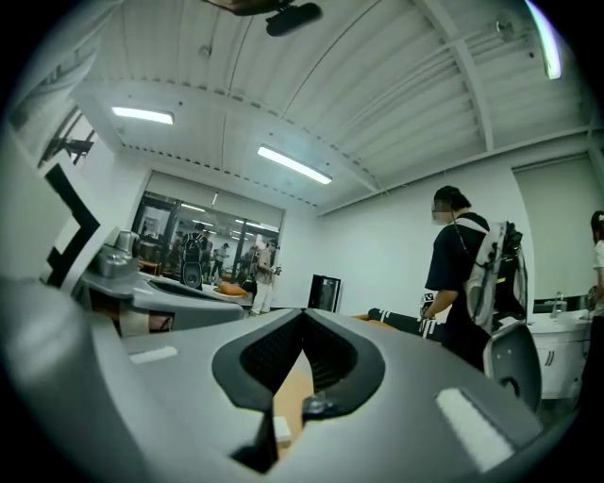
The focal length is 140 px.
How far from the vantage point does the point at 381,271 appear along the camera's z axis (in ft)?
6.826

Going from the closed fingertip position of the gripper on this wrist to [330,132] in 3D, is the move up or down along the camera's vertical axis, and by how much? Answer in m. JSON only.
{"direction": "up", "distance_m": 1.432}

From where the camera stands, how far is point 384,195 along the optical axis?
2.306 m

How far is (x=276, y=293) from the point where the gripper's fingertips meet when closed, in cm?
337.2

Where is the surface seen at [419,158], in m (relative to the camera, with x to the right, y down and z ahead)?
(1.626, -1.172, 1.529)

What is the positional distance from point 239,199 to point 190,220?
121.2 centimetres

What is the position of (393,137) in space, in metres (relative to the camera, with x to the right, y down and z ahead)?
(1.102, -1.291, 1.380)

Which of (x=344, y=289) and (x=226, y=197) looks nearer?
(x=344, y=289)

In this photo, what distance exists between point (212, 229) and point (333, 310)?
3.092 metres

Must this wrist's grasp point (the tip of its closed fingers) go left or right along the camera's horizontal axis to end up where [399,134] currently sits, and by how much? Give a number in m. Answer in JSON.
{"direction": "right", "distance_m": 1.165}

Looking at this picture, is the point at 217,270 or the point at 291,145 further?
the point at 217,270

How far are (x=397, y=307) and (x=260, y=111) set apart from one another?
10.227 ft

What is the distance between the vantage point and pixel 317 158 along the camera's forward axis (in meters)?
2.064

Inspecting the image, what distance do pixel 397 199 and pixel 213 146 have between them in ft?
10.641

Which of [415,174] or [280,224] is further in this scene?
[280,224]

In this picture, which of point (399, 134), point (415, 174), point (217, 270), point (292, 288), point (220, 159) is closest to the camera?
point (399, 134)

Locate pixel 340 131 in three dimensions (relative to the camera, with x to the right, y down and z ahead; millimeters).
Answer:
(445, -1366, 1506)

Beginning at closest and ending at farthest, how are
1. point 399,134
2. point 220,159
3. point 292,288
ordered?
point 399,134, point 220,159, point 292,288

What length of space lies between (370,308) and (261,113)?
3.141 meters

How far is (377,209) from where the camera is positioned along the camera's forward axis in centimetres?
239.4

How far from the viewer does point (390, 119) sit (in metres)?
1.162

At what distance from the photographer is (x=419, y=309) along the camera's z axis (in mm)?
1444

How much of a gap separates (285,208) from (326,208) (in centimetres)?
102.5

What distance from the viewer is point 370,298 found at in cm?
213.2

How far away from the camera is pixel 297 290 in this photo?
3412 millimetres

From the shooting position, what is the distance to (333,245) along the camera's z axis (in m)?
3.195

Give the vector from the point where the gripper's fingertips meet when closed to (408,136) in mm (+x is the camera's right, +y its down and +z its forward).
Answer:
(1279, -1337, 1183)
